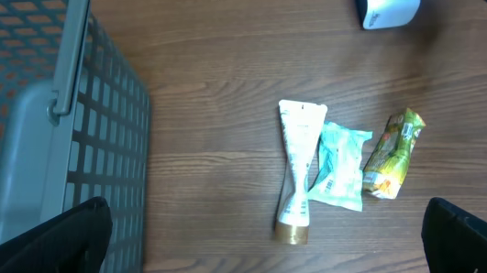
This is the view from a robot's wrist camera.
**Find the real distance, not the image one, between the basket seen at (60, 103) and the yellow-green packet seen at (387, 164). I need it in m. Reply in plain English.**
The vector from the basket seen at (60, 103) to the yellow-green packet seen at (387, 164) has a length of 0.396 m.

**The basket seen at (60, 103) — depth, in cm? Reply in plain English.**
The estimated depth of the basket seen at (60, 103) from the camera is 22.4 cm.

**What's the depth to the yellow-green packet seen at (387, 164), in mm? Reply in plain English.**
The yellow-green packet seen at (387, 164) appears at a camera distance of 423 mm.

